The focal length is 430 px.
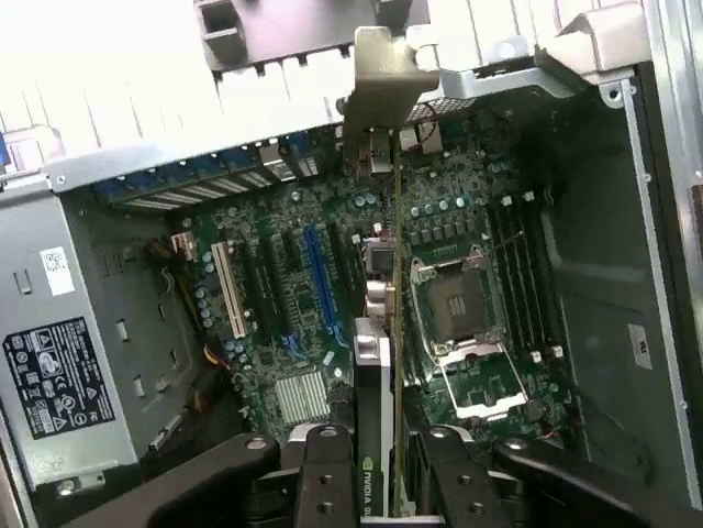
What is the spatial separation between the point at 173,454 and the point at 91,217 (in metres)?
0.16

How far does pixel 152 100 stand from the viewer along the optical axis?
1.302 ft

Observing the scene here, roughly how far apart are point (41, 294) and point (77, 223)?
45mm

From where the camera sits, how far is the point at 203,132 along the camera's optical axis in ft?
0.78

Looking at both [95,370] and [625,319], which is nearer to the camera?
[95,370]

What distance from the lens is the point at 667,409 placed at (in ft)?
0.91

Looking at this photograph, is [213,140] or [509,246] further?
[509,246]

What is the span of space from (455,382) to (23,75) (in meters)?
0.49

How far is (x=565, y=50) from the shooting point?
241 millimetres

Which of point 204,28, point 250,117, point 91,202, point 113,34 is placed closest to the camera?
point 250,117

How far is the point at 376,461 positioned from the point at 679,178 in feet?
0.77

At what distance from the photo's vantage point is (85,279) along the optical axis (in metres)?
0.25

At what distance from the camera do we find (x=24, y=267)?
0.799 ft

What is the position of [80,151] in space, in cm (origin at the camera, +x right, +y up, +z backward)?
(-24.8, 10.9, -39.4)

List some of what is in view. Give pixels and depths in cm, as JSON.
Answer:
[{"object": "gpu", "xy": [374, 363], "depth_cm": 13.7}]

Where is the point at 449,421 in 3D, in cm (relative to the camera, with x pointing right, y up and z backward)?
(9.3, -14.3, -40.5)

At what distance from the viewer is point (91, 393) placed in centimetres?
25.2

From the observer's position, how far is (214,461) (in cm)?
9.1
